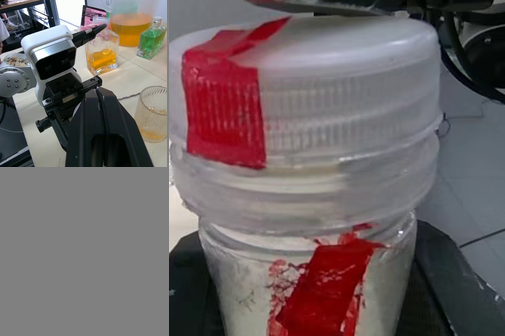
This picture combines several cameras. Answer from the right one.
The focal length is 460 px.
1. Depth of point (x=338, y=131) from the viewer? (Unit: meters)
About 0.056 meters
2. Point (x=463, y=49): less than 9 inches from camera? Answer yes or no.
No
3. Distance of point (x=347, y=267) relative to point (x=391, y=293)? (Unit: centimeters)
About 1.1 centimeters
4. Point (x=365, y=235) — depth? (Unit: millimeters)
About 62 millimeters
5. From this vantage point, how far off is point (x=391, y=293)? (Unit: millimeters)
About 70 millimeters
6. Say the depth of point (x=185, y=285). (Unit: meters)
About 0.065 meters
